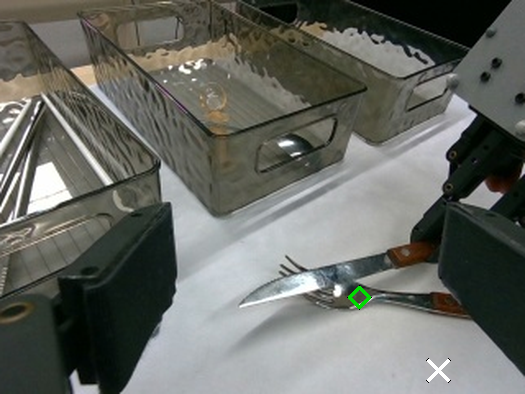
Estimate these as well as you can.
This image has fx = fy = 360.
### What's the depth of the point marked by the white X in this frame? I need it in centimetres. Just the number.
20.3

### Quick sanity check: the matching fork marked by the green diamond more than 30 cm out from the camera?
No

